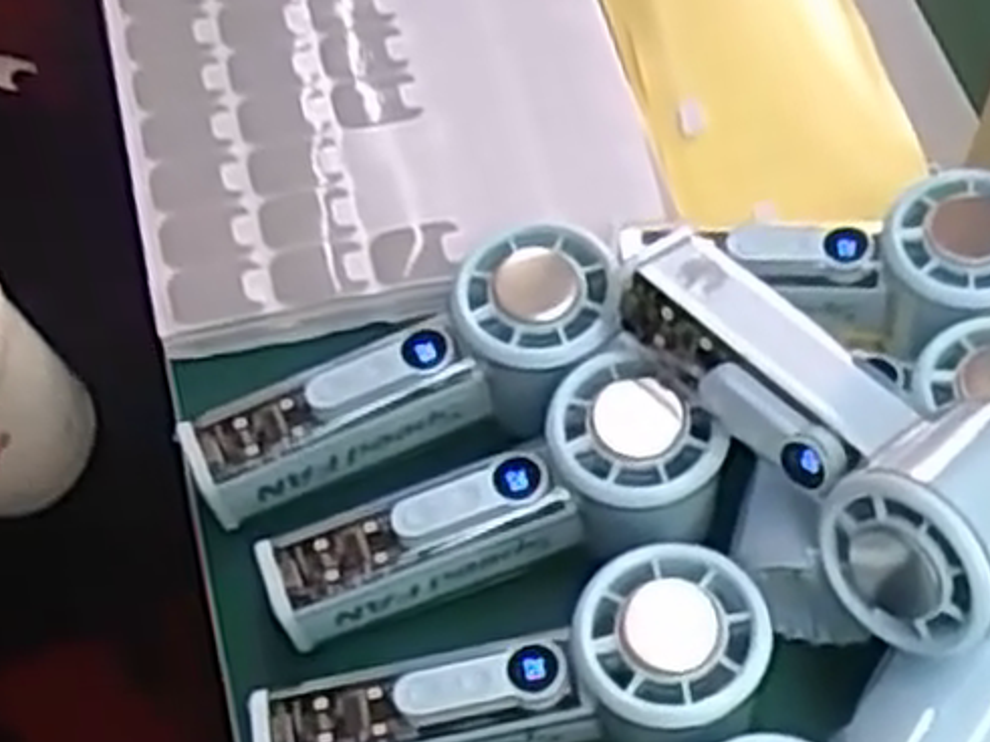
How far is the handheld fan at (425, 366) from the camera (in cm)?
48.8
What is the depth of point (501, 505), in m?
0.449
